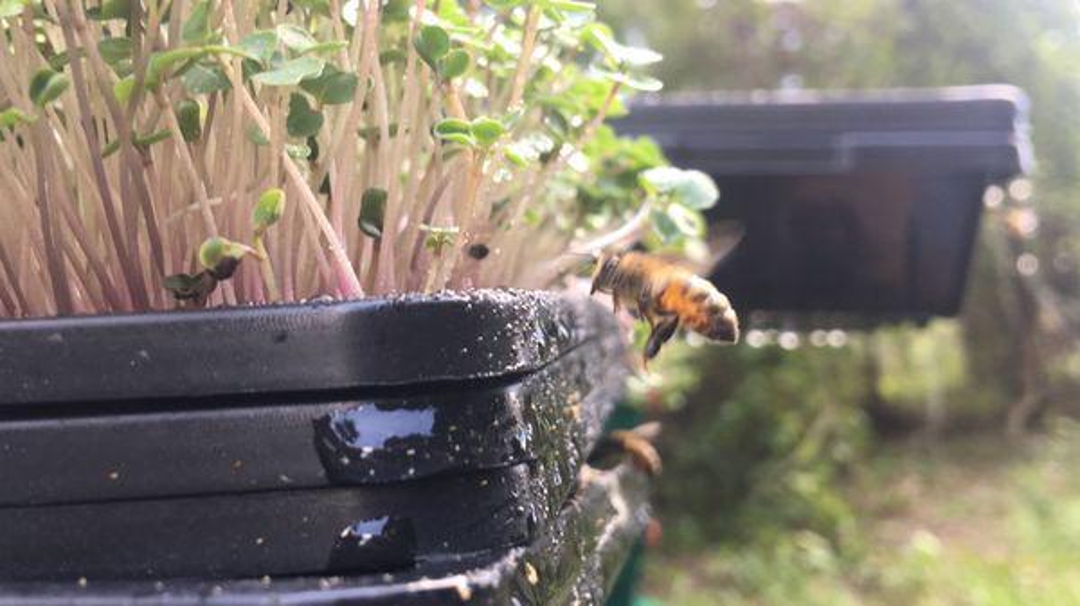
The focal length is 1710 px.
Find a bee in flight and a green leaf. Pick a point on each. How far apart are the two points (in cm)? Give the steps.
Bee in flight: at (665, 299), depth ≈ 15.2 cm
Green leaf: at (681, 186), depth ≈ 14.9 cm
Difference across the image ≈ 1.0 cm
Depth difference = 15.2 - 14.9 = 0.3 cm
Total distance = sqrt(difference across the image^2 + depth difference^2) = sqrt(1.0^2 + 0.3^2) = 1.0 cm
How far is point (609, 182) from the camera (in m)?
0.165
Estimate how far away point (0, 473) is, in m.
0.112
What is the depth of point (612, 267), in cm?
15.1
